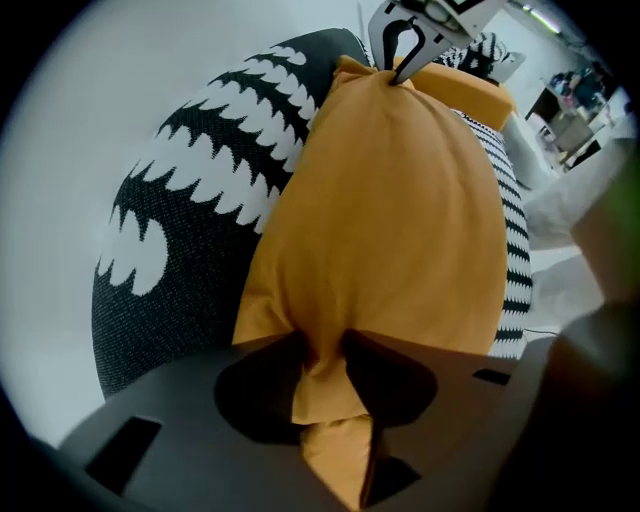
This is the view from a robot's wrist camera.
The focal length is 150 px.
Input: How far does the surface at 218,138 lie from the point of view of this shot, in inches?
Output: 3.2
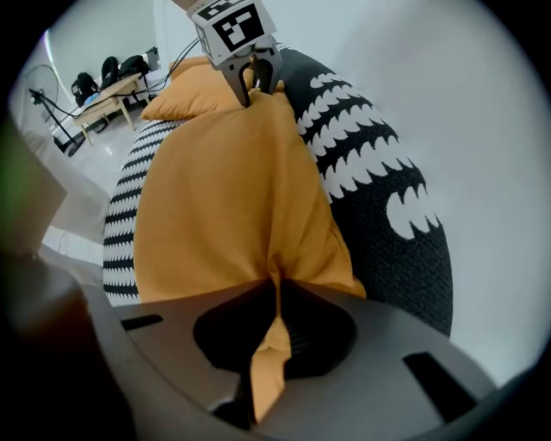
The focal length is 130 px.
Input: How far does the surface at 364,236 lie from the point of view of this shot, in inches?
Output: 4.8
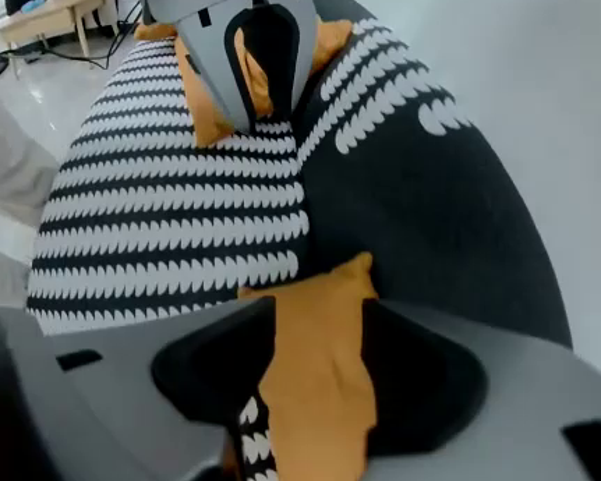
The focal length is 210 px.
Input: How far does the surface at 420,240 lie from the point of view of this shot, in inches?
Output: 8.1
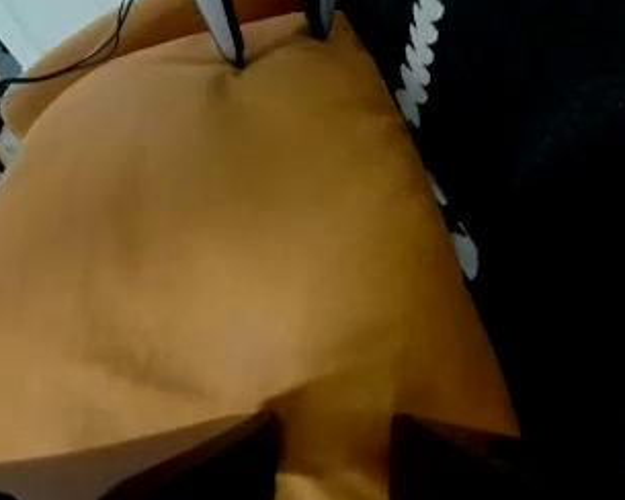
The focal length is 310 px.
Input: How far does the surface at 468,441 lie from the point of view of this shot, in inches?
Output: 2.4
